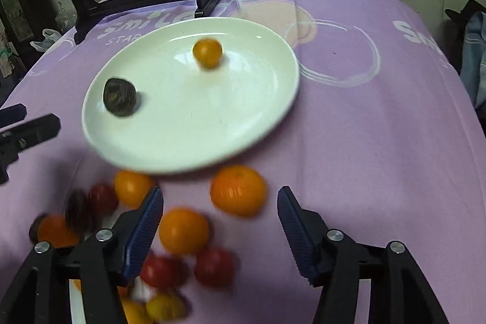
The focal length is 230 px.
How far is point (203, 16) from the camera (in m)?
0.365
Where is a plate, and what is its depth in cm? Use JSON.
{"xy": [196, 116], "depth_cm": 23.7}
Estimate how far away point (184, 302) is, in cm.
13.7
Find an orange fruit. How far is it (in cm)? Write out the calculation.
Position in the image: (237, 190)
Endpoints: (211, 182), (266, 198)
Apparent span = √((266 - 211)² + (198 - 182)²) = 57 px
True span ≈ 4.2 cm
Distance = focal length × true span / apparent span = 230 × 4.2 / 57 = 16.9 cm
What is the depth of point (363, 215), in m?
0.149
